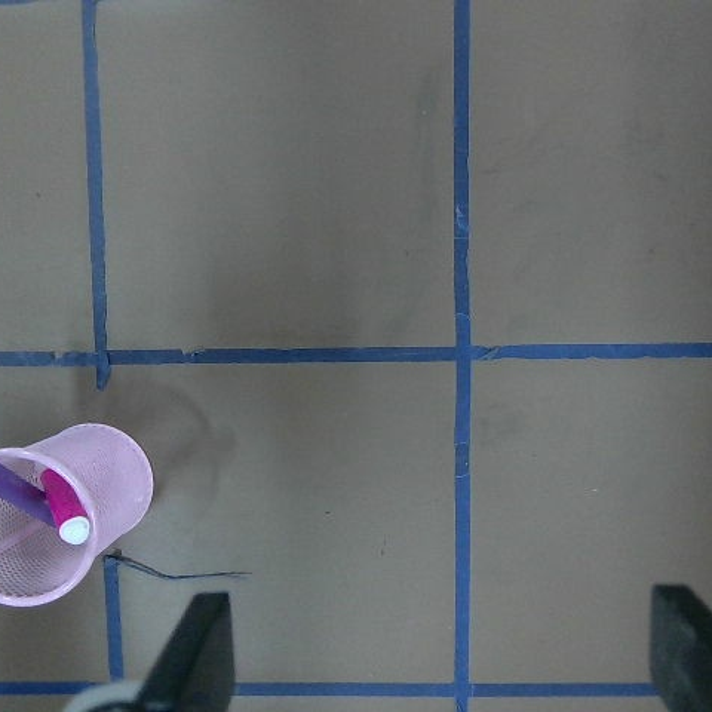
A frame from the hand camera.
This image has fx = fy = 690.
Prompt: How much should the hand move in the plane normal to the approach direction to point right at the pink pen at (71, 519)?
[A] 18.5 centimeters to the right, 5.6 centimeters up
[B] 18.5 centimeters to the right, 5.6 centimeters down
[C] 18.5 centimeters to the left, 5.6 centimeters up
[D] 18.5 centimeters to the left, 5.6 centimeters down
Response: D

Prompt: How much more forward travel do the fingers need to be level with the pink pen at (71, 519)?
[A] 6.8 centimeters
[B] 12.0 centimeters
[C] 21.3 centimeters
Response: C

